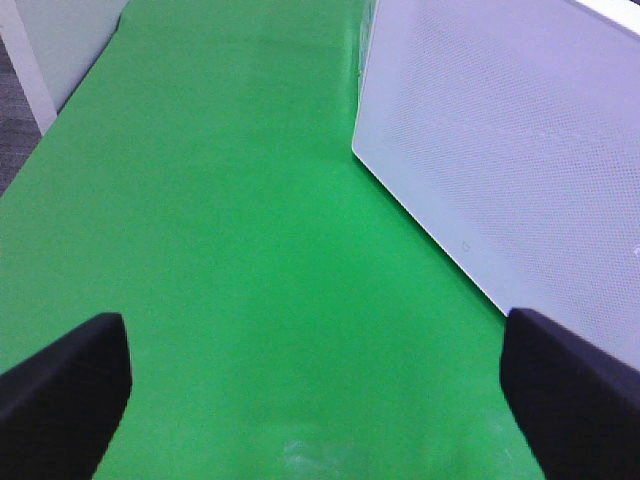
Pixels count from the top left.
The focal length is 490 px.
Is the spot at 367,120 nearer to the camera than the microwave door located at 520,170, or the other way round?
microwave door located at 520,170

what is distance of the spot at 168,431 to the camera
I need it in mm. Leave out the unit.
354

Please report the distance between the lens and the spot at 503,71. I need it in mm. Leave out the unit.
343

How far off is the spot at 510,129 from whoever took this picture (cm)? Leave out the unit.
35

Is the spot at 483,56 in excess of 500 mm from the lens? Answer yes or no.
no

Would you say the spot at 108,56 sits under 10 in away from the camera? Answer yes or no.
no

